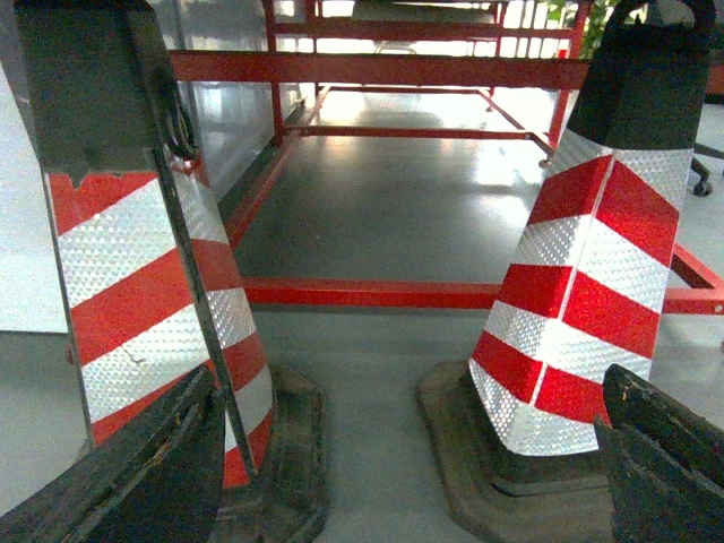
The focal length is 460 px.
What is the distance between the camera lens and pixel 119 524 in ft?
0.211

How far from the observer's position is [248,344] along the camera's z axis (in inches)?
24.08

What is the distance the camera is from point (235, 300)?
1.833ft

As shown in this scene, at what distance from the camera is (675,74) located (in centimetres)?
44.0

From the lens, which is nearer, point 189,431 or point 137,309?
point 189,431

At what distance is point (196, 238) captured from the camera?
1.482 feet

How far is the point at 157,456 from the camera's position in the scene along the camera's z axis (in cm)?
7.6

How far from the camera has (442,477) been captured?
637 mm

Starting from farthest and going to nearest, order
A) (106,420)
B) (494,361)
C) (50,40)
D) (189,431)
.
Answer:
(494,361)
(106,420)
(50,40)
(189,431)

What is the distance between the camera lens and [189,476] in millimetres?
79

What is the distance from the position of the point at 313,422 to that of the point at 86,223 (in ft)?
1.536

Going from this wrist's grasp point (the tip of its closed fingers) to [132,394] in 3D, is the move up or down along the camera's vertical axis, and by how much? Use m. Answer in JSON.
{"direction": "down", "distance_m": 0.095}

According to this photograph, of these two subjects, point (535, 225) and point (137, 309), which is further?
point (535, 225)

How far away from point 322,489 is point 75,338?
382 mm

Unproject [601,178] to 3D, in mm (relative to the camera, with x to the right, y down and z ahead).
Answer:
(248, -113, 493)

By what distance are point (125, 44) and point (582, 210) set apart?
1.533ft

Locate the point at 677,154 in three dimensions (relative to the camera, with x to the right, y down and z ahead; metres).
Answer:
(0.318, -0.134, 0.474)

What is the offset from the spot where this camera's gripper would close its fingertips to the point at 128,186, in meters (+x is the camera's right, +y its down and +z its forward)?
(-0.223, -0.107, 0.300)

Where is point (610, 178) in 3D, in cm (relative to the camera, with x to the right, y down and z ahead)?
(25.5, -11.2, 48.9)

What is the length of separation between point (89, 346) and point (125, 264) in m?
0.099

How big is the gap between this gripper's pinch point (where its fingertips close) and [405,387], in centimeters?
64.7

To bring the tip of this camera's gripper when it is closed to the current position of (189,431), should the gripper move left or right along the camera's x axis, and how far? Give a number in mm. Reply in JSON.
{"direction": "left", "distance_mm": 41}

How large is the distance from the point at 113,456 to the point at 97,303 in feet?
1.404

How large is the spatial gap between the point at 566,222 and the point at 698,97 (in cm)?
16.8

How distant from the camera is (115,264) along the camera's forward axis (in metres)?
0.428

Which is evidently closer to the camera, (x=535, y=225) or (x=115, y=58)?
(x=115, y=58)

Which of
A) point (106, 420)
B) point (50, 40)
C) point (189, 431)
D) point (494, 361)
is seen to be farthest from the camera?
point (494, 361)
